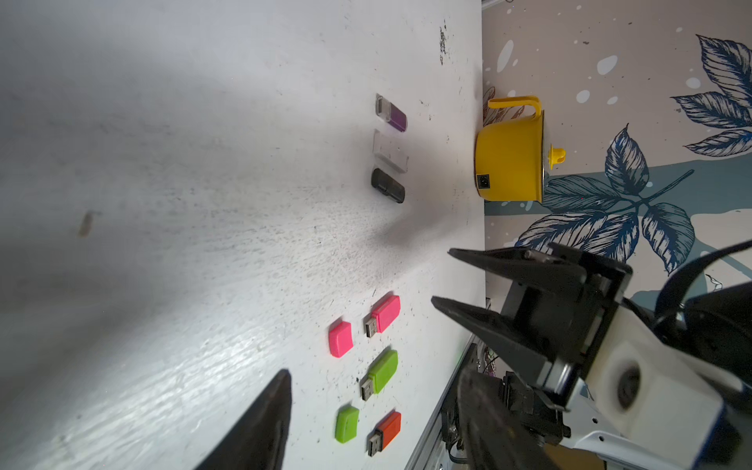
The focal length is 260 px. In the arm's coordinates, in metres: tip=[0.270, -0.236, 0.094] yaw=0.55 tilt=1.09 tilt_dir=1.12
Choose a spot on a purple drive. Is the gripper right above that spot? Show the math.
Purple drive: at (387, 111)
Spot straight below the gripper: (243, 336)
Gap right in the picture ≈ 0.130 m
Gap up in the picture ≈ 0.158 m
Picture right, in the arm's axes = (cos(yaw), sin(yaw)) = (cos(0.55), sin(0.55)) = (0.853, 0.523)
Picture up, in the arm's axes = (-sin(yaw), cos(yaw)) = (-0.523, 0.853)
Move = gap right · picture right + gap up · picture up = 0.130 · (0.853, 0.523) + 0.158 · (-0.523, 0.853) = (0.028, 0.203) m
Target = tip + move = (0.270, -0.236) + (0.028, 0.203) = (0.298, -0.033) m
Length of the move = √(0.028² + 0.203²) = 0.205 m
Lined up (within 0.02 m)? 0.205 ≥ 0.02, so no
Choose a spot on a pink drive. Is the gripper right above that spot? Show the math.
Pink drive: at (340, 335)
Spot straight below the gripper: (243, 336)
Gap right in the picture ≈ 0.069 m
Gap up in the picture ≈ -0.018 m
Picture right, in the arm's axes = (cos(yaw), sin(yaw)) = (cos(0.55), sin(0.55)) = (0.853, 0.523)
Picture up, in the arm's axes = (-sin(yaw), cos(yaw)) = (-0.523, 0.853)
Move = gap right · picture right + gap up · picture up = 0.069 · (0.853, 0.523) + (-0.018) · (-0.523, 0.853) = (0.068, 0.021) m
Target = tip + move = (0.270, -0.236) + (0.068, 0.021) = (0.338, -0.215) m
Length of the move = √(0.068² + 0.021²) = 0.071 m
Lined up (within 0.02 m)? 0.071 ≥ 0.02, so no
